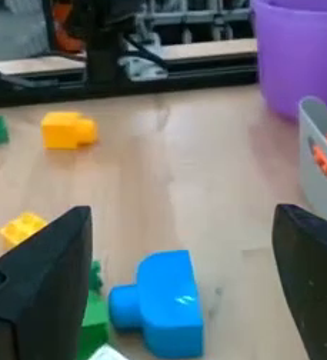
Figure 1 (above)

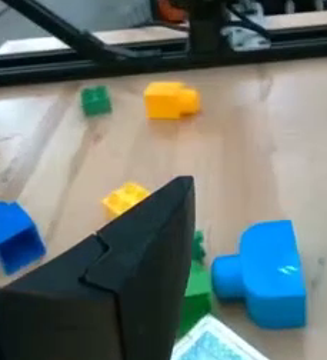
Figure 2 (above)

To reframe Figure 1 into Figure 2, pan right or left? left
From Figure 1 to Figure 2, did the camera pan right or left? left
